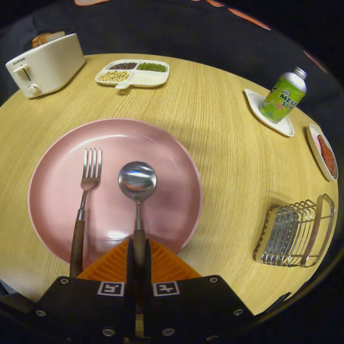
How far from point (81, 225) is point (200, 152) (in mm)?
188

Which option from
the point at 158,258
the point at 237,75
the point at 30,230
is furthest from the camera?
the point at 237,75

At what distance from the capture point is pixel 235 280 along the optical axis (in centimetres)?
15.3

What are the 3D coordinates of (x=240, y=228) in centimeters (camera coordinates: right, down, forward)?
(9.7, 8.4, 18.6)

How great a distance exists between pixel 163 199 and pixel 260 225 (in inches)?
6.13

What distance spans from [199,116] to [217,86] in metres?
0.16

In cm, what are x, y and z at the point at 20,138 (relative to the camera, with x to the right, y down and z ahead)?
(-27.3, -8.0, 18.2)

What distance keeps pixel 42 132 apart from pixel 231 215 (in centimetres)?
33.3

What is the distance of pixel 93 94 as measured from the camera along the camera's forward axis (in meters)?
0.25

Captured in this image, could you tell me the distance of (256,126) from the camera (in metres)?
0.28

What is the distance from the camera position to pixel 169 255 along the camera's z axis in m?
0.11

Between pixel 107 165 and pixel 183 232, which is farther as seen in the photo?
pixel 107 165

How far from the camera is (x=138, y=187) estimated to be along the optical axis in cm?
16.9

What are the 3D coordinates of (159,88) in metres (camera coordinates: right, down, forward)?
(-0.017, -0.200, 0.282)

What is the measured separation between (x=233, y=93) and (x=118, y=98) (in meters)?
0.27

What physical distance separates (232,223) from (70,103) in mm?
362

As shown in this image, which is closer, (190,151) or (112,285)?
(112,285)

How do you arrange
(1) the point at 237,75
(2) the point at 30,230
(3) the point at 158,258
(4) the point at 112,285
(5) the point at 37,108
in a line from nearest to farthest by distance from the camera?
1. (4) the point at 112,285
2. (3) the point at 158,258
3. (2) the point at 30,230
4. (5) the point at 37,108
5. (1) the point at 237,75

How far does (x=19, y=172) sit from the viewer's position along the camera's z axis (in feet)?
0.52

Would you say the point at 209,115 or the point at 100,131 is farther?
the point at 209,115

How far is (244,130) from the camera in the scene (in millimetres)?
265

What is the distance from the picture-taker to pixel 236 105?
29.7 cm

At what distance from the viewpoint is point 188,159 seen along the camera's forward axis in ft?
0.59
